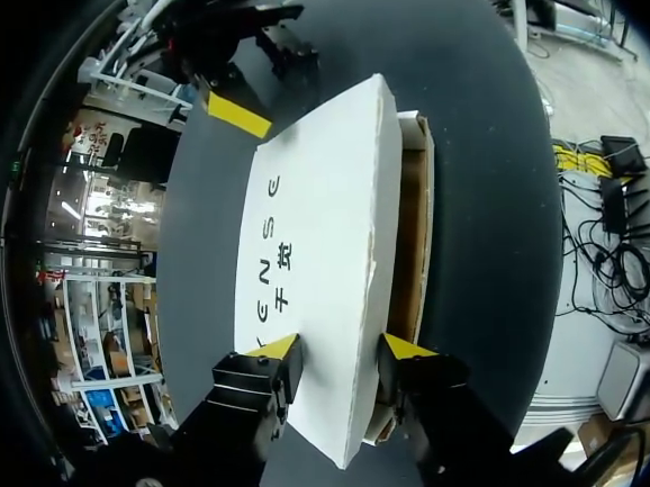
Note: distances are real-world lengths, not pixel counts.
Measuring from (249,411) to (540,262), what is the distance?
0.165 meters

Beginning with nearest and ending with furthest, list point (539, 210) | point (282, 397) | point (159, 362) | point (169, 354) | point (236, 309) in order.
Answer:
point (282, 397) < point (539, 210) < point (236, 309) < point (169, 354) < point (159, 362)

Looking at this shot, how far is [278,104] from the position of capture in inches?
10.27

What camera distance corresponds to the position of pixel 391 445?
0.441ft

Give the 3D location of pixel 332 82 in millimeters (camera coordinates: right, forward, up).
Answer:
(5, 211, 172)

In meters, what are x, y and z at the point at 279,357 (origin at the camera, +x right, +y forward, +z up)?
(-0.020, 0.093, -0.049)

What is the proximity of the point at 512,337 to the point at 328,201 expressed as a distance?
0.446ft

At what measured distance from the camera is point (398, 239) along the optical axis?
0.135 meters

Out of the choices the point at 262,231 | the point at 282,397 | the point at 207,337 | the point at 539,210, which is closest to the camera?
the point at 282,397

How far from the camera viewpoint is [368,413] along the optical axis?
101 millimetres

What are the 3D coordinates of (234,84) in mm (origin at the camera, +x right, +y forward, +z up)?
(-49, 98, 84)

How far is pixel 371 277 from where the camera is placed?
95 mm

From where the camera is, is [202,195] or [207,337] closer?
[207,337]

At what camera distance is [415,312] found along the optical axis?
0.124 metres

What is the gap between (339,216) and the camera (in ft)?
0.353

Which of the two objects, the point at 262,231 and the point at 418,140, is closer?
the point at 418,140

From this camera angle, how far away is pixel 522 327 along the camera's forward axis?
99mm

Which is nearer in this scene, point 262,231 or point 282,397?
point 282,397

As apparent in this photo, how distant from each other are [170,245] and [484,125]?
0.550m

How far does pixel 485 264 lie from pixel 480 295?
1.9cm

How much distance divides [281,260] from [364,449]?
179 millimetres

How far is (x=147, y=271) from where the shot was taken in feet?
6.695

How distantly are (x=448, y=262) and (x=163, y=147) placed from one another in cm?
200.4
